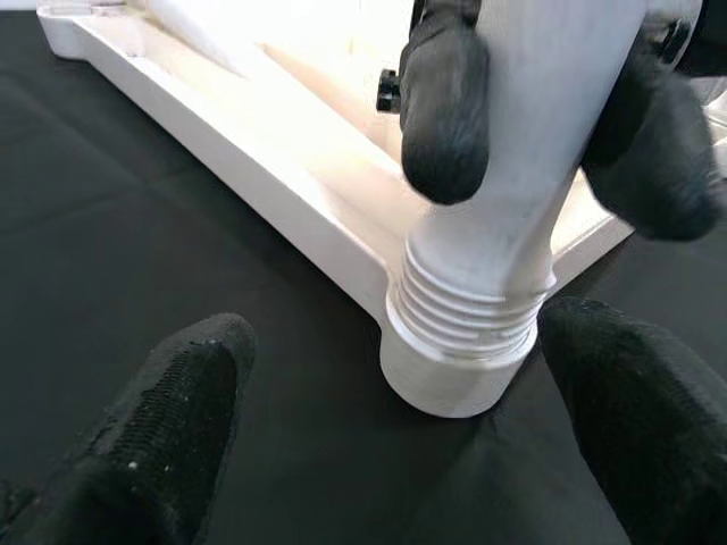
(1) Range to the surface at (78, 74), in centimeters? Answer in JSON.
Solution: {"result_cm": 40}
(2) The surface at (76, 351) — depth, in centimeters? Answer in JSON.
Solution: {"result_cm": 20}
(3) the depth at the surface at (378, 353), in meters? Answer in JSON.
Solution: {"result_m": 0.21}
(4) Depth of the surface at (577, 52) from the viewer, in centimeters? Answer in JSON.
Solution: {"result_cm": 8}
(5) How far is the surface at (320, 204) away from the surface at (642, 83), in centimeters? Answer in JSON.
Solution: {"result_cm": 15}
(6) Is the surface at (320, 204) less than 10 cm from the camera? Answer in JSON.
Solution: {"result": false}
